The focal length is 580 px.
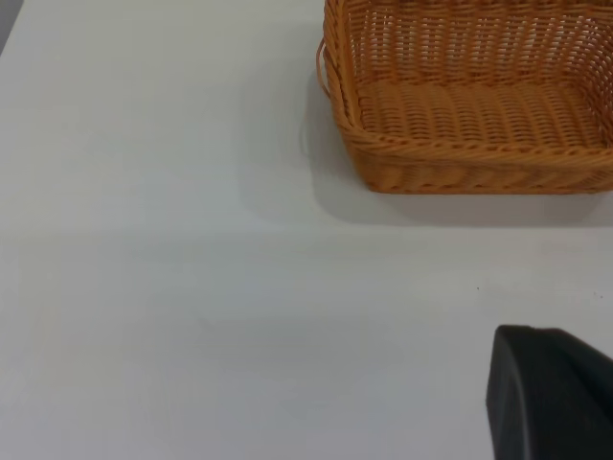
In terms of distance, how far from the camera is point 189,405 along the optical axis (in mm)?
392

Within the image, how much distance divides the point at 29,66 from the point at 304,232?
1.021 feet

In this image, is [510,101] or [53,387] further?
[510,101]

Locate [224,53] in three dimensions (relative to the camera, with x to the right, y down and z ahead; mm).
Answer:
(-86, -180, 578)

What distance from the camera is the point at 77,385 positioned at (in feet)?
1.30

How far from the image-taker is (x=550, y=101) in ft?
1.82

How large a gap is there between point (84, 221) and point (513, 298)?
0.34m

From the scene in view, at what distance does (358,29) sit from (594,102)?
229 mm

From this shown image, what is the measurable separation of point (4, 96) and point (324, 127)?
28.8cm

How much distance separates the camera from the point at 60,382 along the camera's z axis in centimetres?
39.6

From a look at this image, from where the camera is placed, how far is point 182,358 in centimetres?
40.9

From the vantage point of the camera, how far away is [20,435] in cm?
37.6

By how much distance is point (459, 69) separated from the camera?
562mm

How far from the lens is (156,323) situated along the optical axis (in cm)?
42.2

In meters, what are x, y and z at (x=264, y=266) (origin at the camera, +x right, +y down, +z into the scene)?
(-0.037, 0.023, 0.452)

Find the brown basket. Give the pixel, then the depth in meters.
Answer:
(461,146), 0.422 meters
